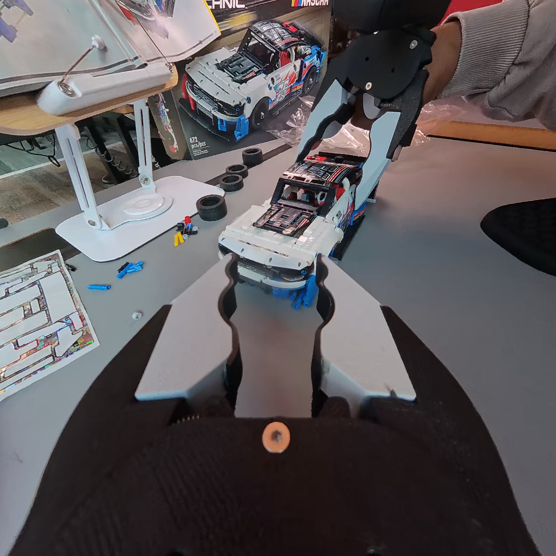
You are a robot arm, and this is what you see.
Q: Work out how far point (x=227, y=487) is from the camera's viewpoint. Measure in inches.
A: 1.7 inches
Q: Work out how far point (x=508, y=99) is from the camera's viewpoint. Measure in inches.
A: 9.4 inches
Q: Work out how far point (x=22, y=227) is from the camera's viewpoint. Measure in inches.
A: 14.5 inches
Q: Work out how far point (x=434, y=477) is from the camera's viewpoint. Measure in inches.
A: 1.8 inches
